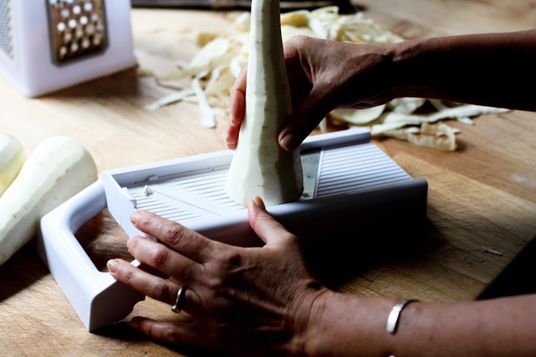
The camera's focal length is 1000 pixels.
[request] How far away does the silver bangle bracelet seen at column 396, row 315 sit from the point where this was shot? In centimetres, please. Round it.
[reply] 75cm
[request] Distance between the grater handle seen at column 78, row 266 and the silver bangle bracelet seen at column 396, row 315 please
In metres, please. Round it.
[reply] 0.26m
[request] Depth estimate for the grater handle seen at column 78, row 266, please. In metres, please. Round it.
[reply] 0.81m
